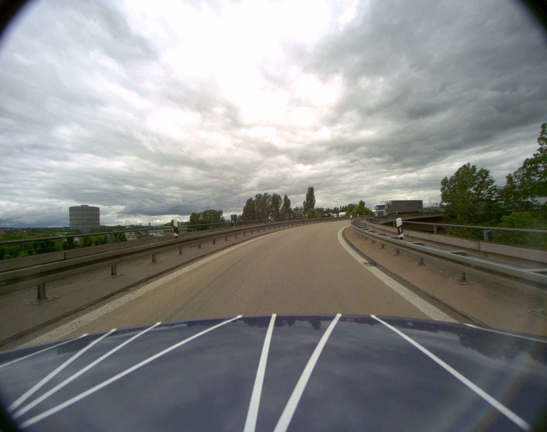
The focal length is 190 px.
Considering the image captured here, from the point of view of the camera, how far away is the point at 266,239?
42.3 feet

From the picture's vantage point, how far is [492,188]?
143 feet

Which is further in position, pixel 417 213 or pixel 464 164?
pixel 464 164

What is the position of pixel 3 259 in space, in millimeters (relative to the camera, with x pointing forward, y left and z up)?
(20325, 28710, -4375)

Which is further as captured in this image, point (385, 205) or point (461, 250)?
point (385, 205)

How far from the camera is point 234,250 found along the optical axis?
9055 mm

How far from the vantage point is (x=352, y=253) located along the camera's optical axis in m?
8.16

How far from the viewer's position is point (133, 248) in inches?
249

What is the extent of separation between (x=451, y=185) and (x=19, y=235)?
292ft

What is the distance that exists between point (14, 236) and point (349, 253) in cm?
5559

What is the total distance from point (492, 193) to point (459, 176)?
23.8 ft

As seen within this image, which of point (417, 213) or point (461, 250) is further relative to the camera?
point (417, 213)

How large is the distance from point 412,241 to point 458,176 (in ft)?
191

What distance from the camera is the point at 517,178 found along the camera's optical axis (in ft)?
139

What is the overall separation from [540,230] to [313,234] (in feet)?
121

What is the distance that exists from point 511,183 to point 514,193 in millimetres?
2322

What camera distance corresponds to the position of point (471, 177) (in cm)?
4276

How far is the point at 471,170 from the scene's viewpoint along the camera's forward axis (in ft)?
146

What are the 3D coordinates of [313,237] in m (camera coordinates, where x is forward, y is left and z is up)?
(13.50, -2.76, -1.38)

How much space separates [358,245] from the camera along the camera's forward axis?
9.47 m

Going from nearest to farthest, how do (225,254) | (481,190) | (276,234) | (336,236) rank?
(225,254) < (336,236) < (276,234) < (481,190)

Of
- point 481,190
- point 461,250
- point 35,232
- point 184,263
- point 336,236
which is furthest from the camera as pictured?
point 481,190

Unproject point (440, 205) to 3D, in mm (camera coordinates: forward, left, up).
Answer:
(50814, -44030, 3397)
